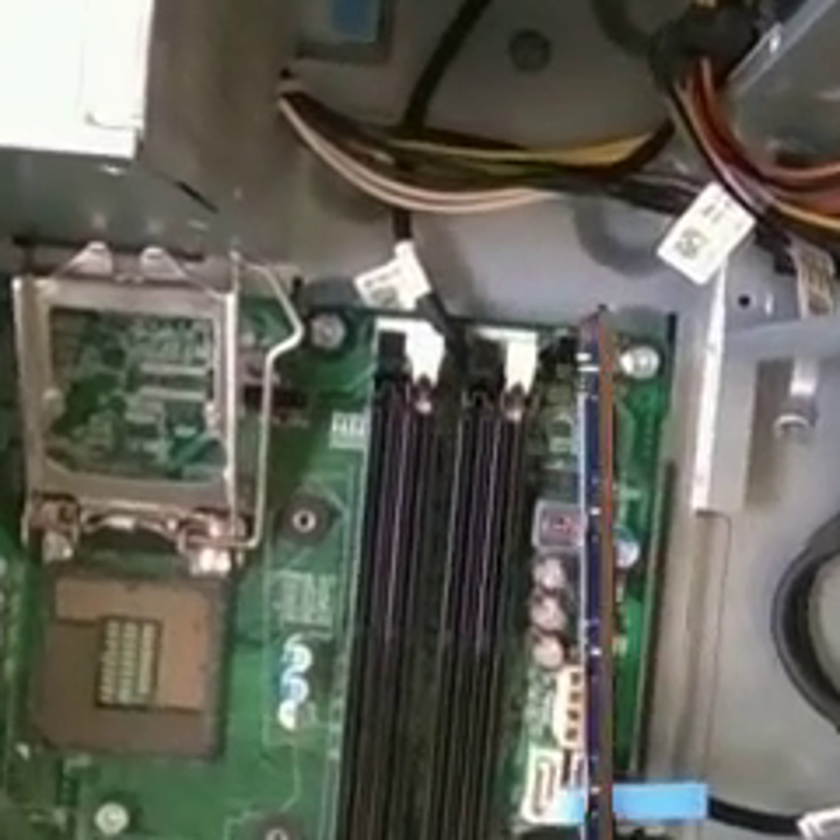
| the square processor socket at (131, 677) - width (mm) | 41 |
